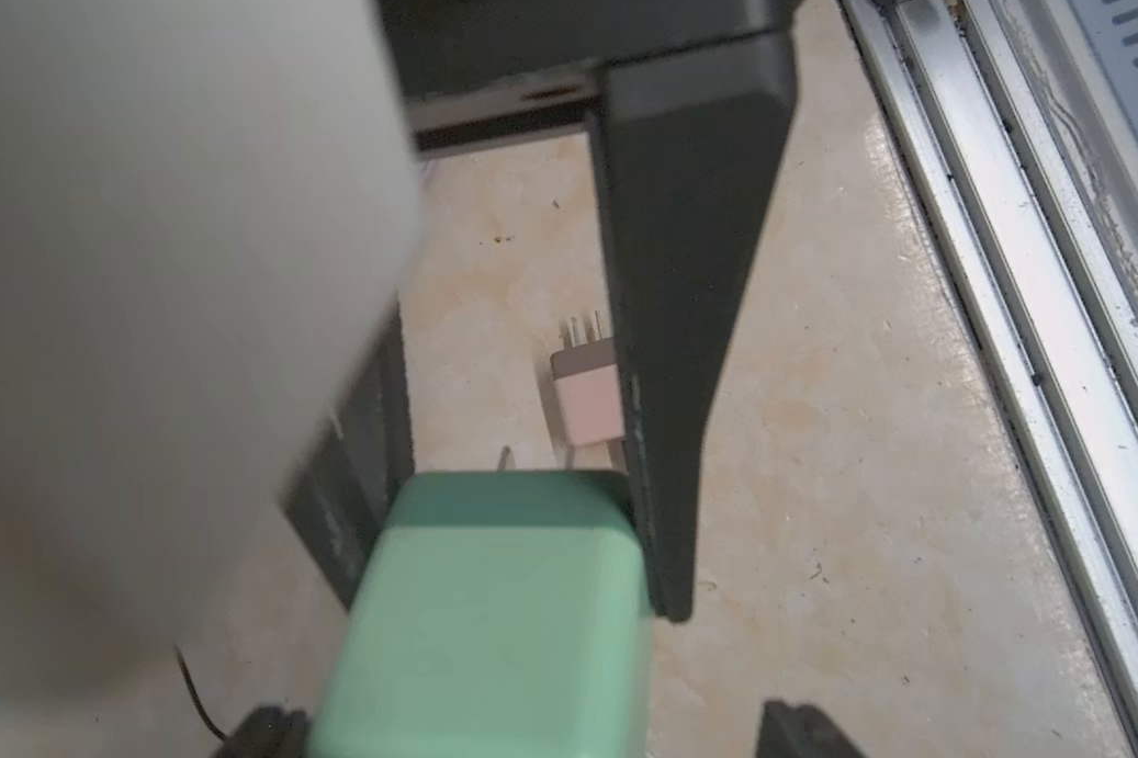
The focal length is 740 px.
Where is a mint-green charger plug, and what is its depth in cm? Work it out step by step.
Position in the image: (484, 712)
Edges: (340, 657), (647, 678)
Apparent size = sqrt((647 - 340)^2 + (678 - 657)^2) = 308 px
Real size ≈ 3.9 cm
Depth = focal length * real size / apparent size = 740 * 3.9 / 308 = 9.4 cm
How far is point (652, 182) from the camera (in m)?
0.077
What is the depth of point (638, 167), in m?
0.076
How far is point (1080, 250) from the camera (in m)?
0.333
